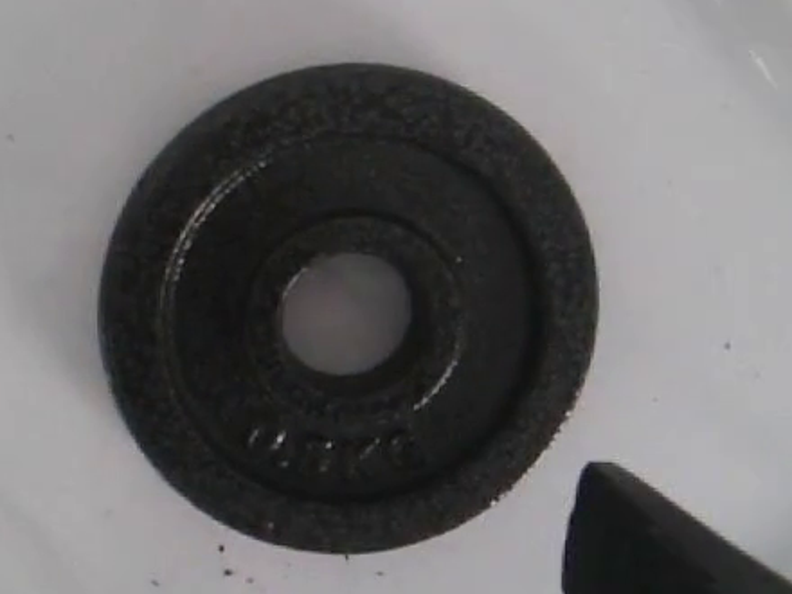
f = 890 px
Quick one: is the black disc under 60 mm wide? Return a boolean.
False

